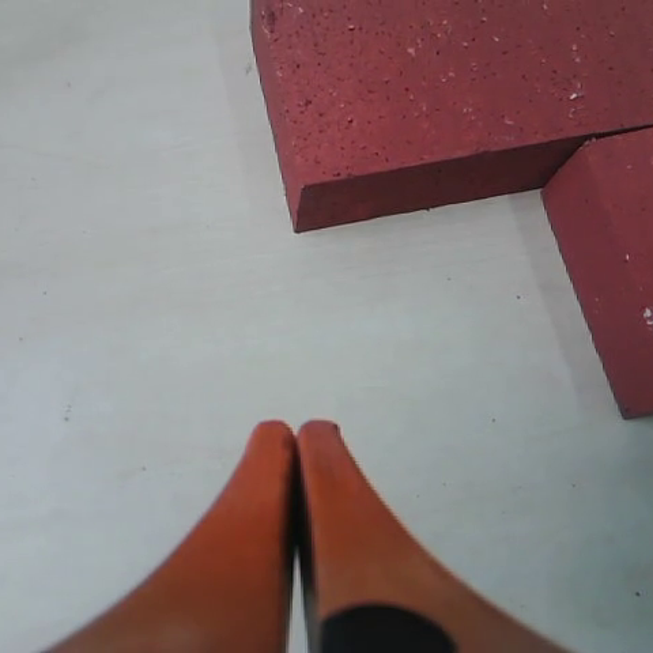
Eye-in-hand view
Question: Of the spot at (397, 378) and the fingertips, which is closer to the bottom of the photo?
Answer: the fingertips

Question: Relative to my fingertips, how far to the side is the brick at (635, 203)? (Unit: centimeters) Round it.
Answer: right: 15 centimeters

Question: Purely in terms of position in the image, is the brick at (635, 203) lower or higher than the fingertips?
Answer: higher

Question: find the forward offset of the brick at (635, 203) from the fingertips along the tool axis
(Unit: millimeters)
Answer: 189 millimeters

